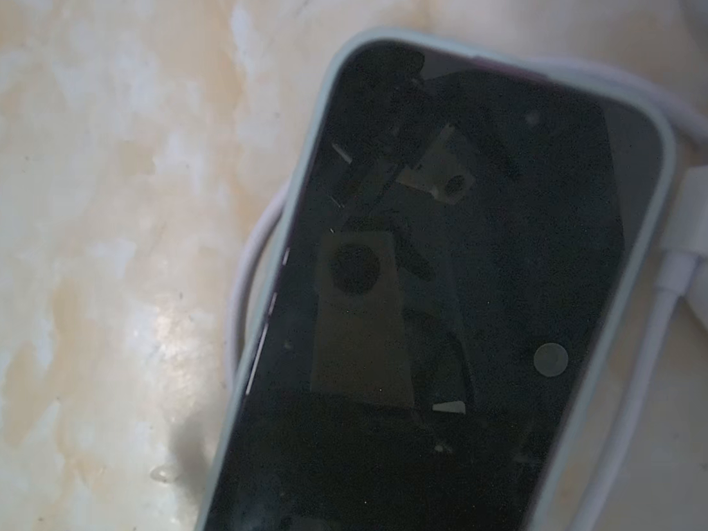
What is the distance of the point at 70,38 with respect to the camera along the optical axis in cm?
11.3

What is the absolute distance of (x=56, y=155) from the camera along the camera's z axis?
114mm

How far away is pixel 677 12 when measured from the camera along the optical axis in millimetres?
110

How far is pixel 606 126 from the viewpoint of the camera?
102mm

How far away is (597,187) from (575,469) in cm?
6.4

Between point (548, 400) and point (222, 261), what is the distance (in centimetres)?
8.5

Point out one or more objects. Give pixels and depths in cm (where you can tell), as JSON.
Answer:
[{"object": "phone", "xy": [431, 321], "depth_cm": 10.2}, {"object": "cable", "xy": [654, 342]}]

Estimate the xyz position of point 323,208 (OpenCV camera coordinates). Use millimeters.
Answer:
(-8, -12, 101)

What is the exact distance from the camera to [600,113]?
0.333ft

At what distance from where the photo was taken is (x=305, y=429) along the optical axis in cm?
10.2

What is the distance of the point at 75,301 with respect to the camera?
0.114 metres

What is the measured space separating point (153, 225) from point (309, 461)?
0.235 ft

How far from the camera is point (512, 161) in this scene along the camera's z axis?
10.2 centimetres

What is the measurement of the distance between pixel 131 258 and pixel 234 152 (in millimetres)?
40

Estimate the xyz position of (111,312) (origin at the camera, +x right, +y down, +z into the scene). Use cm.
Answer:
(-7.0, 1.3, 11.4)
